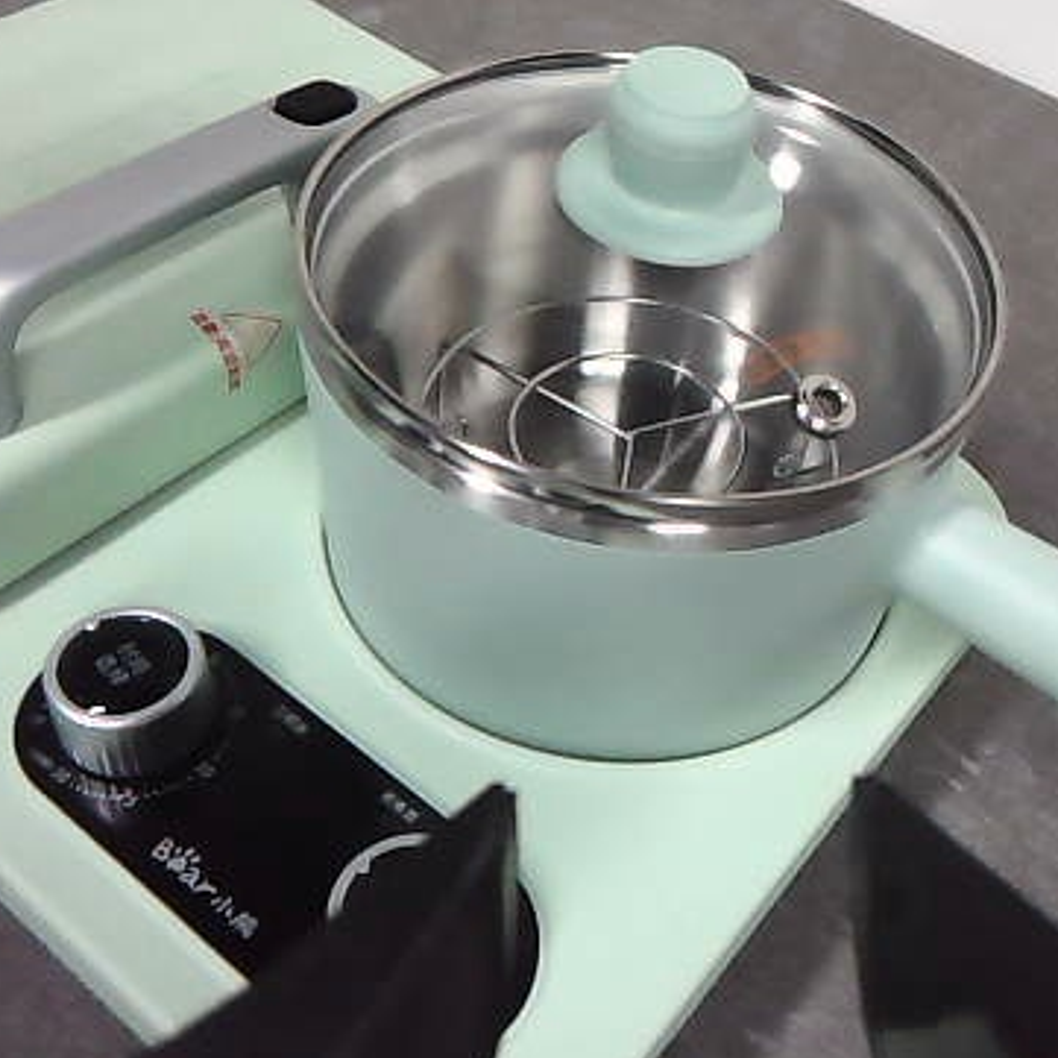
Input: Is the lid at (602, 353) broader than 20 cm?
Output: No.
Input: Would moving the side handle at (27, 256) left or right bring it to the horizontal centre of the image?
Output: right
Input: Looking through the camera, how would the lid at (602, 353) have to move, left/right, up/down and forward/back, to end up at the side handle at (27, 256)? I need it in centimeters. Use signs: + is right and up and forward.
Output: (-12.2, 1.4, -5.7)
